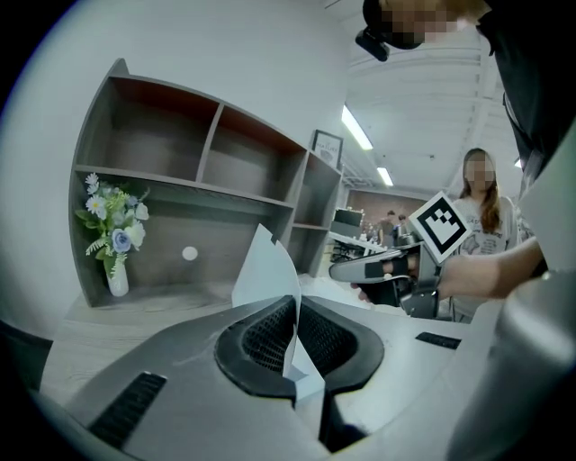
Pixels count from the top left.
1. Please tell me the depth of the spot at (220,190) as seen from the camera. Answer in centimetres.
30.7 centimeters
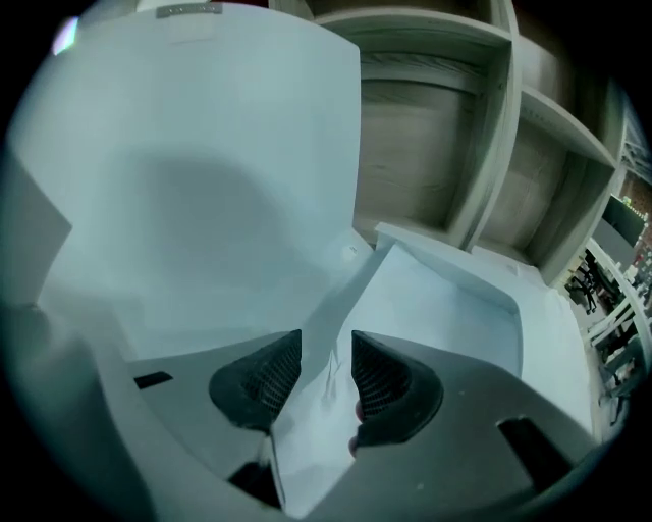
2. Please tell me the depth of the spot at (409,154) as seen from the camera. Answer in centimetres.
24.5 centimeters
